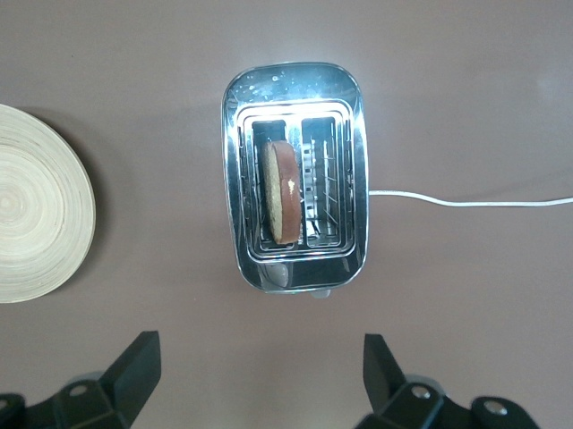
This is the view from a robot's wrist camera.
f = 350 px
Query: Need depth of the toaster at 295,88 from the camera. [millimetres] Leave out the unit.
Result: 355
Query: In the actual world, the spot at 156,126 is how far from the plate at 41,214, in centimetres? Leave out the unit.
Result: 23.1
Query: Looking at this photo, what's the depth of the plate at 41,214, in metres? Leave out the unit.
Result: 0.543
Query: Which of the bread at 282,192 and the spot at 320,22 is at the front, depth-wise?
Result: bread at 282,192
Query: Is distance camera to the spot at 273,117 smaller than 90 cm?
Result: Yes.
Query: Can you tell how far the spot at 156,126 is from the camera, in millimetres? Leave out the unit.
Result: 535
